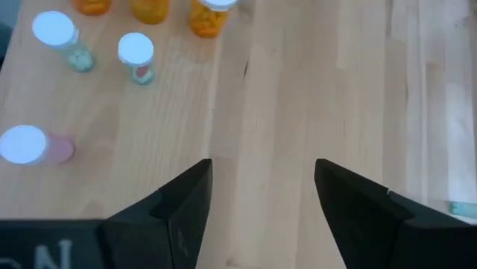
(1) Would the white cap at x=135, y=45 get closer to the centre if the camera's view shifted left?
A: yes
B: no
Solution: A
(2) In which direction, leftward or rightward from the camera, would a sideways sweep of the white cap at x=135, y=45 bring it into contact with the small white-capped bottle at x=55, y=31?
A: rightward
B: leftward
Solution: B
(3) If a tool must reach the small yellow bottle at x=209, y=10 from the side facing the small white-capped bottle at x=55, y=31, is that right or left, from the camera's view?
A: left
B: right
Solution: A
